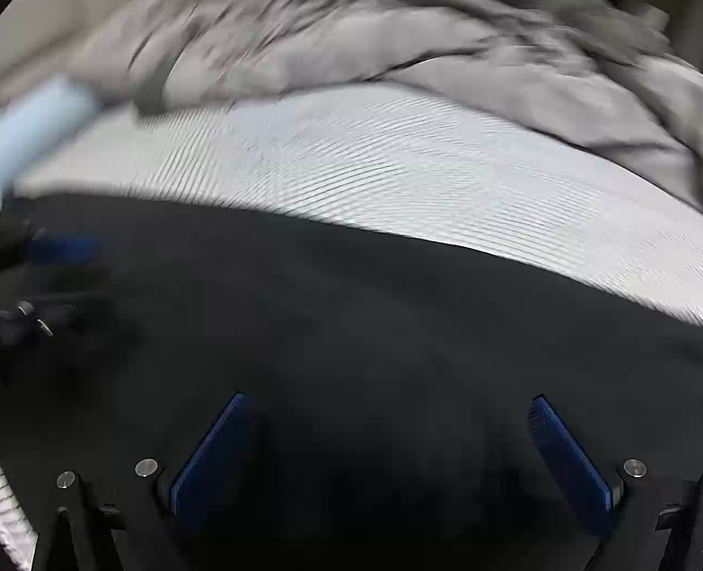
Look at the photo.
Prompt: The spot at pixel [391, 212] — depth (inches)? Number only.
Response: 10.4

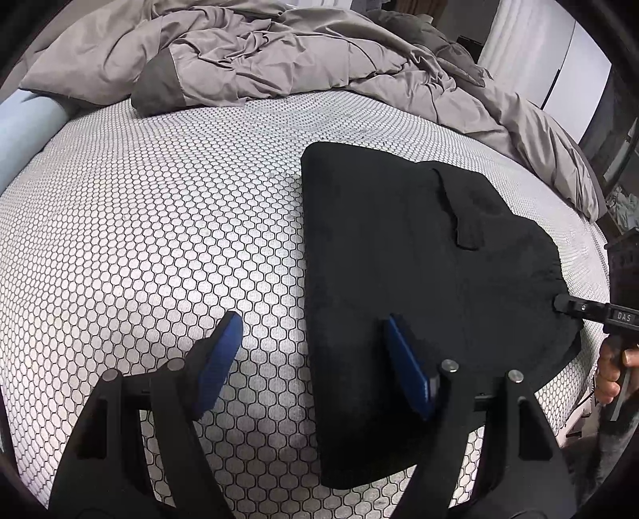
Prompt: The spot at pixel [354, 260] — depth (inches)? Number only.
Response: 5.9

